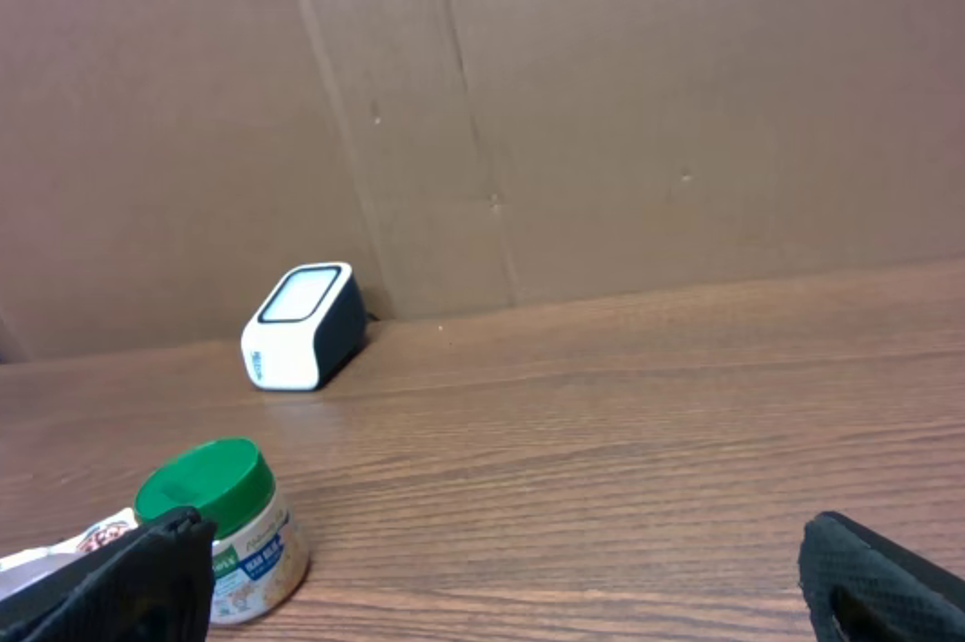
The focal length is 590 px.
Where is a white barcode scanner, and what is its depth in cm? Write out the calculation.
Location: (302, 338)
Opposite edges: (245, 326), (365, 326)
Apparent size = 365 - 245 = 120 px
Actual size: about 11.6 cm
Depth = focal length * actual size / apparent size = 590 * 11.6 / 120 = 57.0 cm
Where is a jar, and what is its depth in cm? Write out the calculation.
Location: (218, 479)
Opposite edges: (183, 455), (270, 608)
Apparent size = sqrt((270 - 183)^2 + (608 - 455)^2) = 176 px
Actual size: about 10.0 cm
Depth = focal length * actual size / apparent size = 590 * 10.0 / 176 = 33.5 cm
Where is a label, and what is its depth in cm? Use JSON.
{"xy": [258, 555], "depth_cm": 31.8}
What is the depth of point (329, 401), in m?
0.548
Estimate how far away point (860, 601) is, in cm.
7.9
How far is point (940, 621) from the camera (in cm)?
6.5
